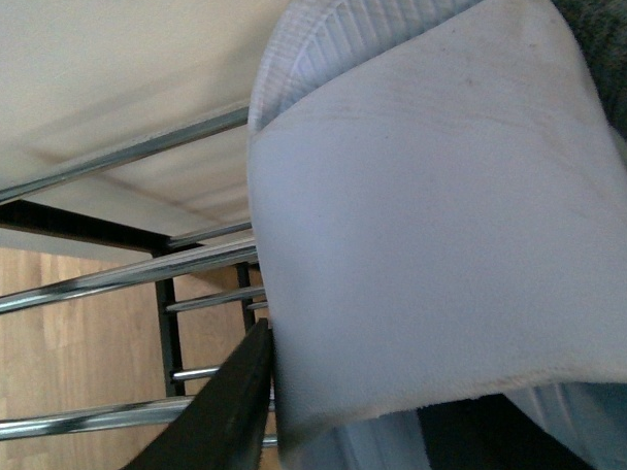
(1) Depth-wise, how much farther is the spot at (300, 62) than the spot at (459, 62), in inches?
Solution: 0.8 inches
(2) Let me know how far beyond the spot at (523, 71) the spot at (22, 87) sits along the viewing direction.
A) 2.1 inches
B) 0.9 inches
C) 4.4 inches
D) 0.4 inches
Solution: C) 4.4 inches
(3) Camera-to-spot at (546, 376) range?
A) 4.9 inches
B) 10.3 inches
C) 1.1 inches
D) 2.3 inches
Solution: D) 2.3 inches
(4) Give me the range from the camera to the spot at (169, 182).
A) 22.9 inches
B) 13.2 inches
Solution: B) 13.2 inches
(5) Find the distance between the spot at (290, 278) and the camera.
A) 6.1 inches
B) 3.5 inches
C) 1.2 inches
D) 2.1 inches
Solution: B) 3.5 inches
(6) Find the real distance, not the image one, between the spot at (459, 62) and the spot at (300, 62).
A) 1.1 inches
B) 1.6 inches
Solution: B) 1.6 inches
